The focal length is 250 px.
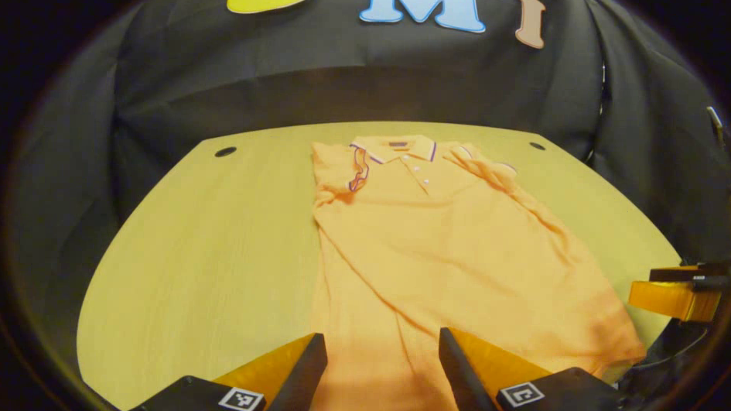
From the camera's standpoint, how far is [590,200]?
14.59 inches

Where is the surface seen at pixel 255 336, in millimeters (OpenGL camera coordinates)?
(-102, -131, -178)

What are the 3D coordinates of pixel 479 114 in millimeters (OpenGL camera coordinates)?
(371, 350, -709)

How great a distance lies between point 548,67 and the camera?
58.1 cm

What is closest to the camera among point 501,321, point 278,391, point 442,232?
point 278,391

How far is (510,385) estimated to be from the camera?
5.9 centimetres

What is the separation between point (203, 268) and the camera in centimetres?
24.2

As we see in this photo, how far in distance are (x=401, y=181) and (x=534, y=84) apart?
75.0 cm

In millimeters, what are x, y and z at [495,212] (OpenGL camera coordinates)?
(188, -8, -323)

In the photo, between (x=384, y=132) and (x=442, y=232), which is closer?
(x=442, y=232)

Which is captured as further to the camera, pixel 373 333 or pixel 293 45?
pixel 293 45

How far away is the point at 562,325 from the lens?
162 millimetres

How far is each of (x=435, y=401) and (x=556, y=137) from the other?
107.9 centimetres

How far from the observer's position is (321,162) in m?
0.42

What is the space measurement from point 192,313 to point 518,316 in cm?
33.3

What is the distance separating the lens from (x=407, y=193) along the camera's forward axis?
363 millimetres

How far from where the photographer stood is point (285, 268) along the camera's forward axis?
24.8 centimetres

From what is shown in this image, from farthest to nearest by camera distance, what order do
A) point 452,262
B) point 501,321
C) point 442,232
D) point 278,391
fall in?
1. point 442,232
2. point 452,262
3. point 501,321
4. point 278,391

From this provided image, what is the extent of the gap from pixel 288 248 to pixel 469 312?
211mm

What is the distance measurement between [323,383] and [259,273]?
0.15 m

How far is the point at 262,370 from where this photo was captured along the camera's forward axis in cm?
8.3

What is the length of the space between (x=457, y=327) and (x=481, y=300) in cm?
4.3

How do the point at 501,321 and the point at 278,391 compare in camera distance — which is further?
the point at 501,321
